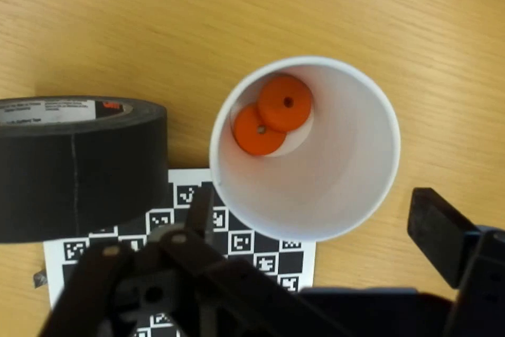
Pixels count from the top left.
To grasp the white cup located at 349,167, what opening width is needed? Reply in plain English.
Answer:
87 mm, roughly.
Depth to the white cup located at 349,167, please. Reply in plain English.
Answer:
Depth: 215 mm.
